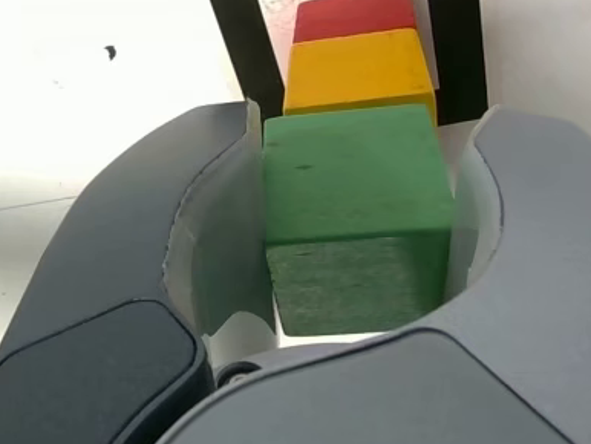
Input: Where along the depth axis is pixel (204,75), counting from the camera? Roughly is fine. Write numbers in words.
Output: Twenty-four centimetres
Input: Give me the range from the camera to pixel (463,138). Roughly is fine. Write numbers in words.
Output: Twenty-six centimetres
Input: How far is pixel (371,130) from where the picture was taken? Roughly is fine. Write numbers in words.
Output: Fourteen centimetres
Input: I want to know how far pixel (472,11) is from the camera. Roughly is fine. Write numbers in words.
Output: Twenty-two centimetres
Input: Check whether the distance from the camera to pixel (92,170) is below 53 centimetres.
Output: Yes
